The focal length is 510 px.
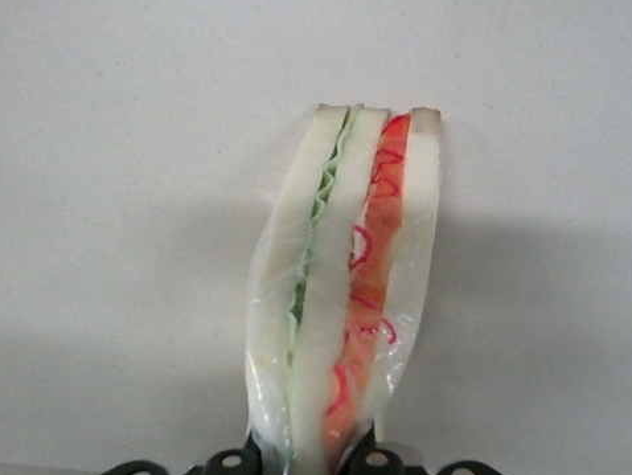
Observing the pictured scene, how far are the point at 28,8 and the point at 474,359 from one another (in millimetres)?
214

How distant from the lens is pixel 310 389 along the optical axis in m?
0.123

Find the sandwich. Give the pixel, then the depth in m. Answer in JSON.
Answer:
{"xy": [344, 287], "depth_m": 0.133}

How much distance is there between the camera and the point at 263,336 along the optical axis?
0.130m

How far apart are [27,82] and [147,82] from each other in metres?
0.043

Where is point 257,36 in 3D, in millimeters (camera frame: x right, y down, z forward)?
(-21, -72, 189)

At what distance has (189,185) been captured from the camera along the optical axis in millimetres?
202

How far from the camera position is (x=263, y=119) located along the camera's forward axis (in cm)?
19.5

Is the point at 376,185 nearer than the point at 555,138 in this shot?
Yes

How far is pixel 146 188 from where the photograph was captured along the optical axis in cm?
20.3

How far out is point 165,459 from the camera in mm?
229

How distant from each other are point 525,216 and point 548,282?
30 mm

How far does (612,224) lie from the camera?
0.198 metres

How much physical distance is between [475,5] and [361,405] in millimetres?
145

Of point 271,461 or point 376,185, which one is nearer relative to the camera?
point 271,461

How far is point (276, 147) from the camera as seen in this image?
0.647ft

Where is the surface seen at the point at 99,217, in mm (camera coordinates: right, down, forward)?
(-83, -7, 206)

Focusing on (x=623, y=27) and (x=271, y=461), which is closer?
(x=271, y=461)
